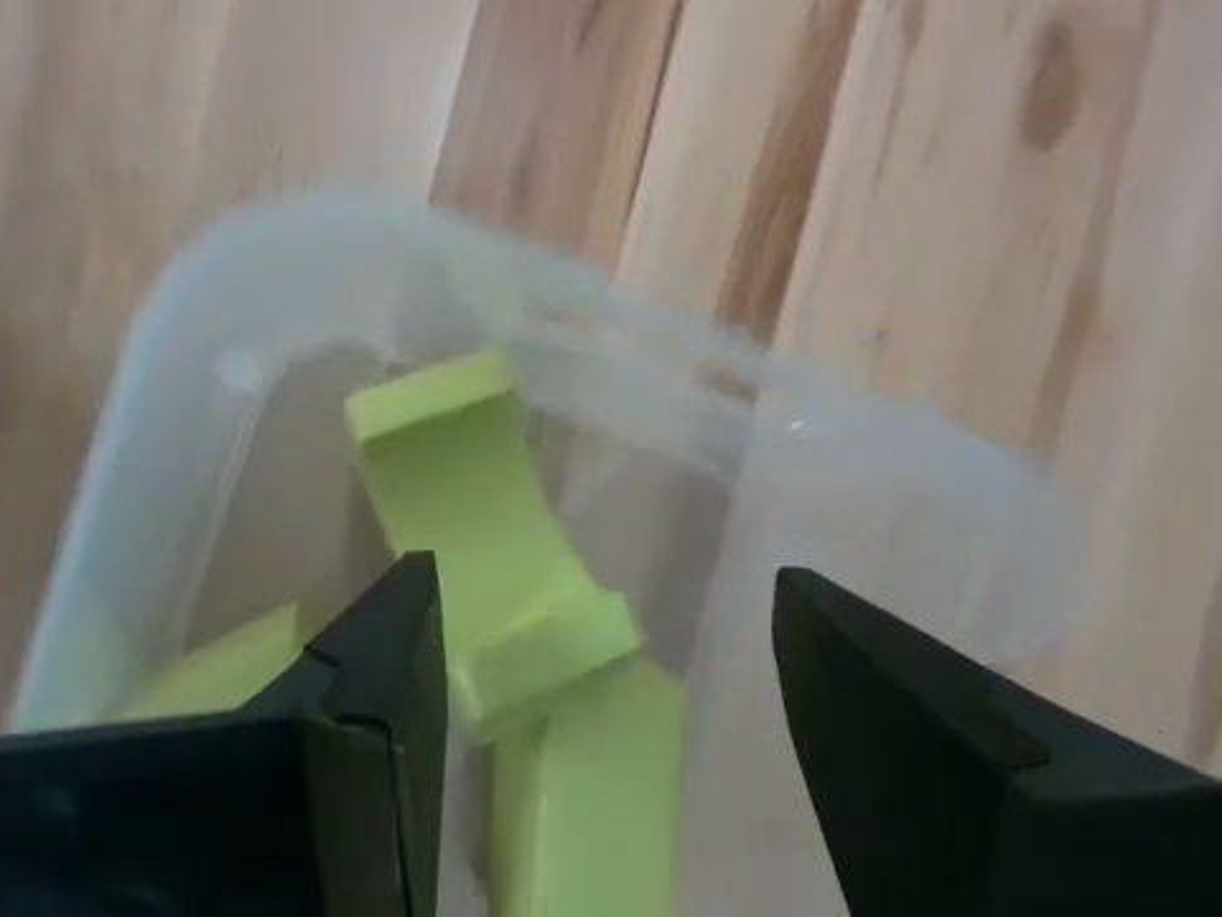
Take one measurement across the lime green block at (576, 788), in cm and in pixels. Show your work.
Physical size ~ 3.7 cm
Edges: (495, 788), (678, 788)
Size in pixels = 678 - 495 = 183 px
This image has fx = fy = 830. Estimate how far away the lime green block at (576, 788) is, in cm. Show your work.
Depth = focal length * physical size / size in pixels = 830 * 3.7 / 183 = 16.8 cm
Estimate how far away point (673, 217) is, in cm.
19.1
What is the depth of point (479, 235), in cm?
17.6
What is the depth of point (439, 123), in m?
0.17
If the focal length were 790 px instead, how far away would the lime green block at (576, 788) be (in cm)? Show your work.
Depth = focal length * physical size / size in pixels = 790 * 3.7 / 183 = 16.0 cm
